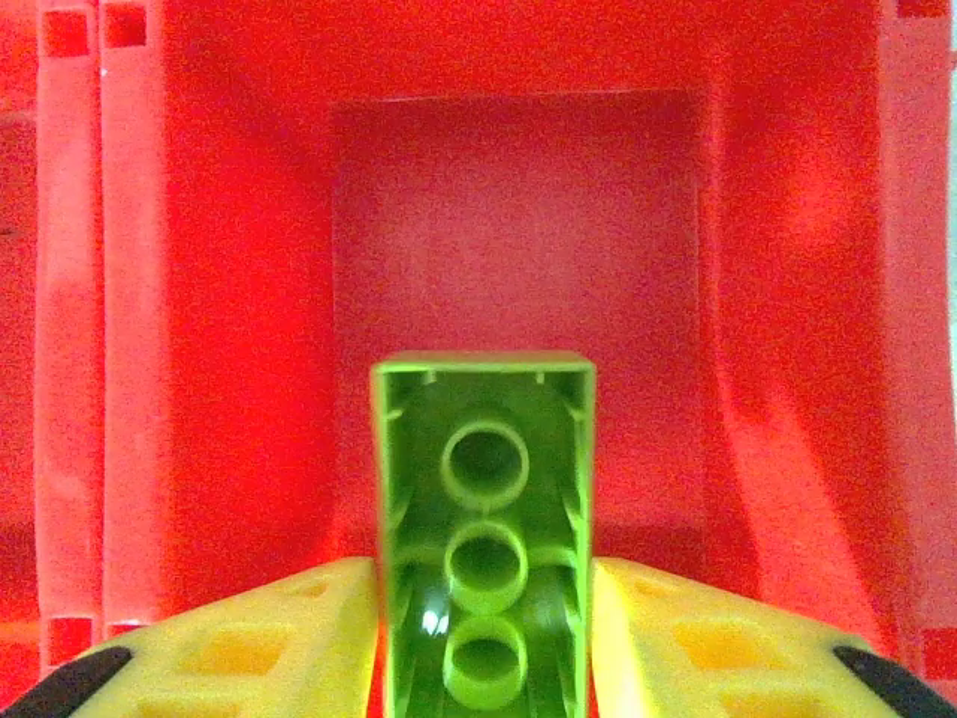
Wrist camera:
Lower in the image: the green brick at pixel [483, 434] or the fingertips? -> The fingertips
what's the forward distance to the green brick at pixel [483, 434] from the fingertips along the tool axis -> Around 1.1 cm
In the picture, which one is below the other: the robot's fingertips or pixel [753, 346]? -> The robot's fingertips
